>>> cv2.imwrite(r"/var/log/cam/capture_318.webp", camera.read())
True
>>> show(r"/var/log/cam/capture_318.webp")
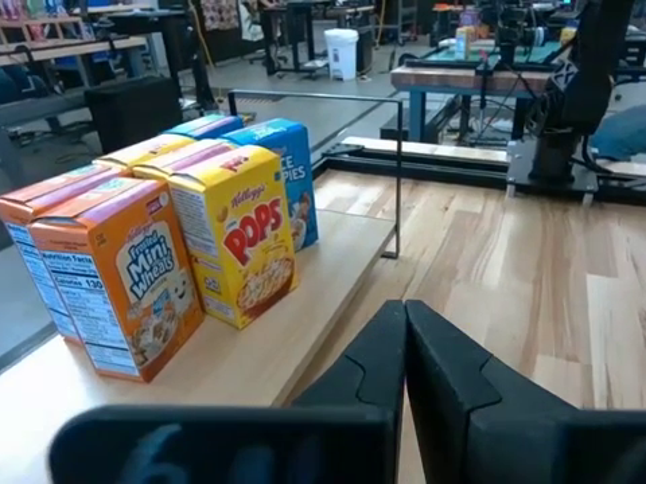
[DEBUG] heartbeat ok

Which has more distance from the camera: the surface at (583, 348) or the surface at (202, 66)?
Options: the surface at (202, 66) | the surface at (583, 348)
the surface at (202, 66)
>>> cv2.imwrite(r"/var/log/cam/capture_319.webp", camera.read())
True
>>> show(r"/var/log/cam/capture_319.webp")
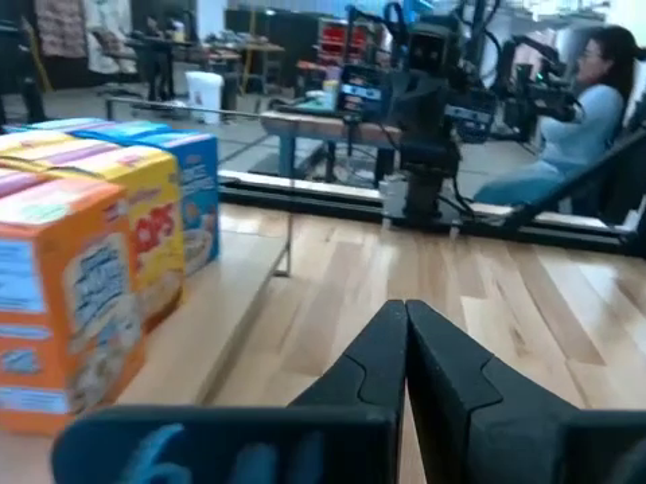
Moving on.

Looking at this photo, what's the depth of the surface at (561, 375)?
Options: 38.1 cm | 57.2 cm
38.1 cm
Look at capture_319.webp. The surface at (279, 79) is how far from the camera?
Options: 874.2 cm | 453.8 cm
453.8 cm
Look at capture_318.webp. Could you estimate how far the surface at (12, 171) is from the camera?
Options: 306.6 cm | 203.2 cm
306.6 cm
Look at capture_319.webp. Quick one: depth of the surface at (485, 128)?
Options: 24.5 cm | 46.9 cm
46.9 cm
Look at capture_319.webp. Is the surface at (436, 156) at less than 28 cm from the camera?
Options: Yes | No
No
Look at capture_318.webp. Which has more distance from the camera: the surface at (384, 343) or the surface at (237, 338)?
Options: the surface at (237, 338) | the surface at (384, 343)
the surface at (237, 338)
